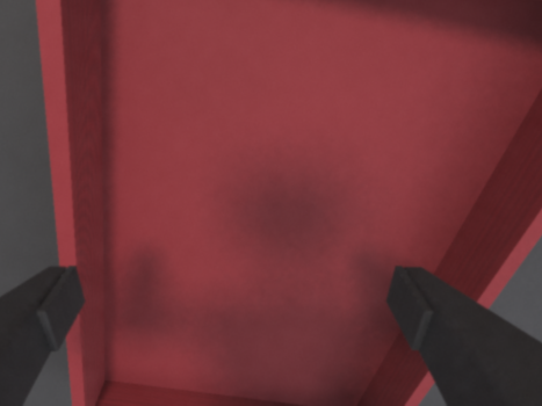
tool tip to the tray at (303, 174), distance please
approx. 58 millimetres
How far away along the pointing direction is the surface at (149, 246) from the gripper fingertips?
approx. 54 millimetres
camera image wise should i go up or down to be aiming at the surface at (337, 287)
down
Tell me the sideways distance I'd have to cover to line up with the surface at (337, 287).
right: 47 millimetres
